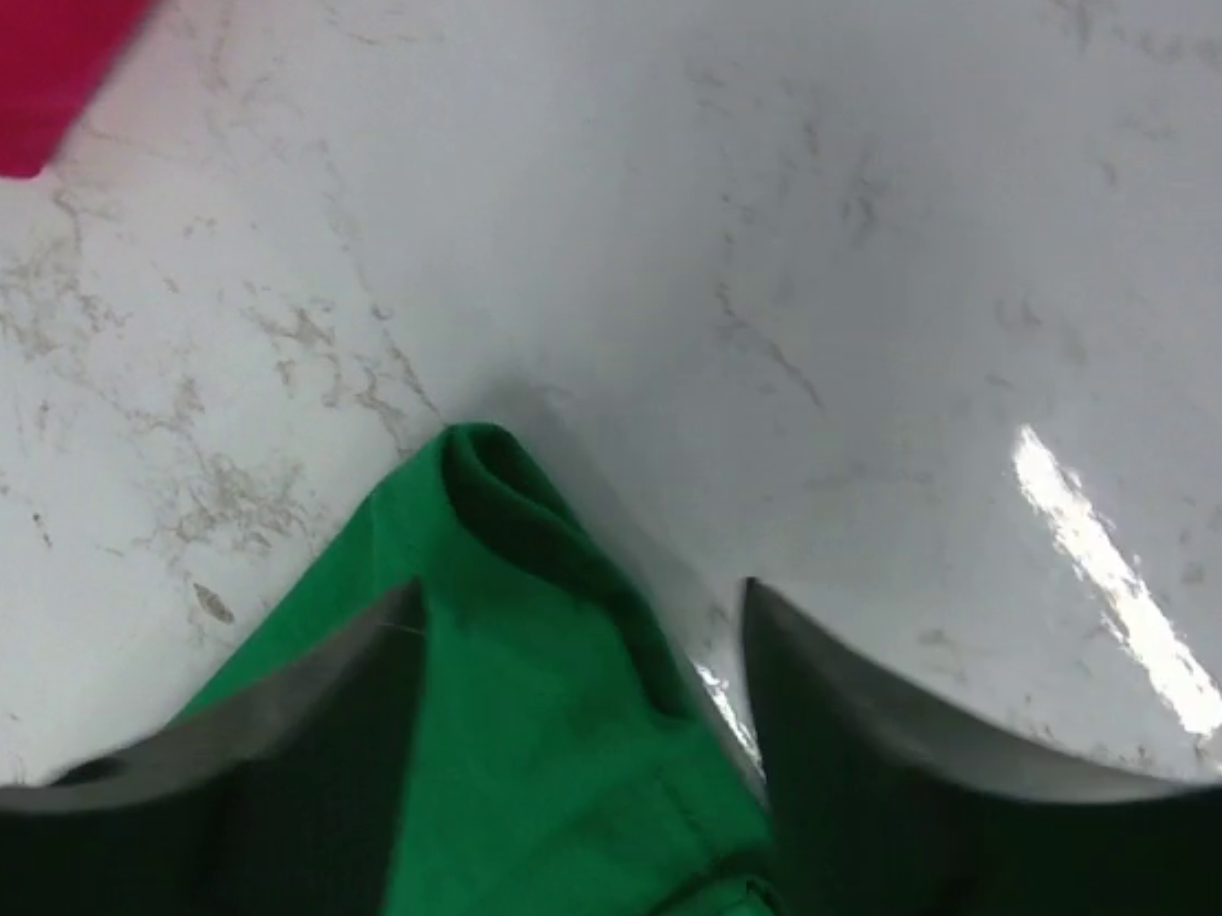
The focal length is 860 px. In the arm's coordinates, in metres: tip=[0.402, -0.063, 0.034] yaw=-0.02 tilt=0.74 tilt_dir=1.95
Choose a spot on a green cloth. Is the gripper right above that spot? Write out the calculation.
Green cloth: pixel (580, 870)
Where the gripper would land: (610, 579)
Error right in the picture ≈ -0.009 m
Error up in the picture ≈ -0.068 m
Picture right, in the arm's axes = (cos(yaw), sin(yaw)) = (cos(-0.02), sin(-0.02)) = (1.000, -0.020)
Picture up, in the arm's axes = (-sin(yaw), cos(yaw)) = (0.020, 1.000)
Move = error right × picture right + error up × picture up = -0.009 × (1.000, -0.020) + (-0.068) × (0.020, 1.000) = (-0.010, -0.068) m
Target = tip + move = (0.402, -0.063) + (-0.010, -0.068) = (0.392, -0.131) m
Length of the move = √((-0.010)² + (-0.068)²) = 0.069 m
Lined up (within 0.02 m)? 0.069 ≥ 0.02, so no
